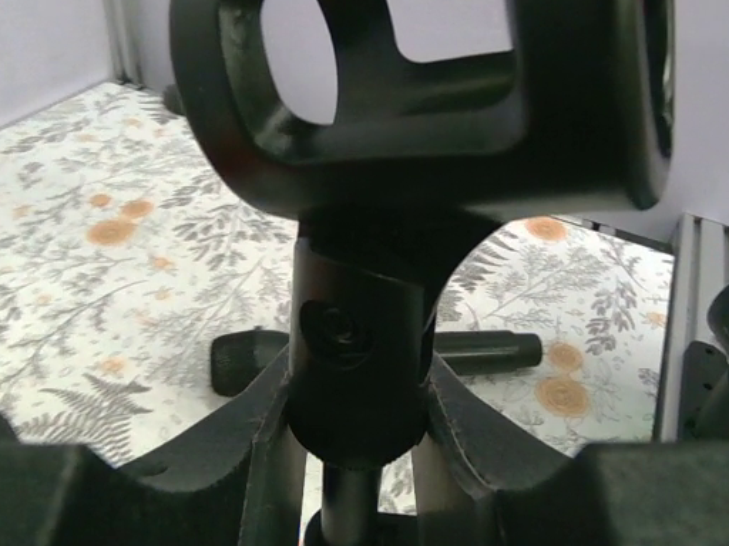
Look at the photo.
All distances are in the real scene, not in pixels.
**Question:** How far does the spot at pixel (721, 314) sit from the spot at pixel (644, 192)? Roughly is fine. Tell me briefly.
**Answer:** That's roughly 327mm.

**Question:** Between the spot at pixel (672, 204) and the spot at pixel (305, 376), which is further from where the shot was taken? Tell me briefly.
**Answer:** My answer is the spot at pixel (672, 204).

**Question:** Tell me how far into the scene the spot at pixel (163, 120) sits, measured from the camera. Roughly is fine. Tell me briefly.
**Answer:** About 719mm from the camera.

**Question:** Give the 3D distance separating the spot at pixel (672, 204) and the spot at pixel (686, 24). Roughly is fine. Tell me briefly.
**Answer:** 184mm

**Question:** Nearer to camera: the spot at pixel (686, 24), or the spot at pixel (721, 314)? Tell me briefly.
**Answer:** The spot at pixel (721, 314), I think.

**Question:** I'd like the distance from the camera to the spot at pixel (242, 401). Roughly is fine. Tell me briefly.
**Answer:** The camera is 102mm from the spot at pixel (242, 401).

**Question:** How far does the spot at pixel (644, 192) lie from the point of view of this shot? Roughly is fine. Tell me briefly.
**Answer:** The spot at pixel (644, 192) sits about 72mm away.

